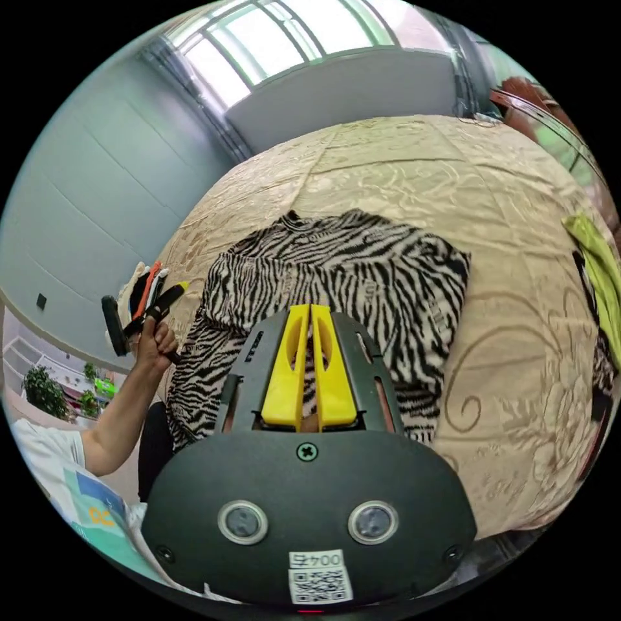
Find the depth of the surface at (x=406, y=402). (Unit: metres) 0.216 meters.
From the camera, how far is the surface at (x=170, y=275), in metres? 0.805 meters.
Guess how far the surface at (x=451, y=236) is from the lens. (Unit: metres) 0.293 meters.
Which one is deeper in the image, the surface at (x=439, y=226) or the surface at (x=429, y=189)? The surface at (x=429, y=189).
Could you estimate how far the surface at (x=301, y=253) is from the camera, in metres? 0.435 meters.
